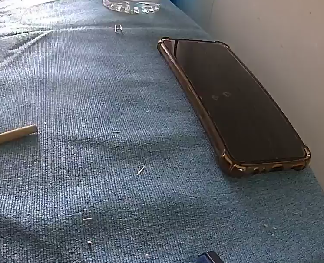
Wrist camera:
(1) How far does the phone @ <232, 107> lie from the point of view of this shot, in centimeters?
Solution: 19 cm
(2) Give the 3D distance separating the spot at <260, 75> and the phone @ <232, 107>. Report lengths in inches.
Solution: 9 in
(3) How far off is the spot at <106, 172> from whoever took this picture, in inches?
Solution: 5 in
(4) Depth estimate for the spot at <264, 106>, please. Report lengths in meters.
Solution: 0.20 m
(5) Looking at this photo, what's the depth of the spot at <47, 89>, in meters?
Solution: 0.18 m
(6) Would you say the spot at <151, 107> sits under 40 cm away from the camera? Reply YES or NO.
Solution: YES
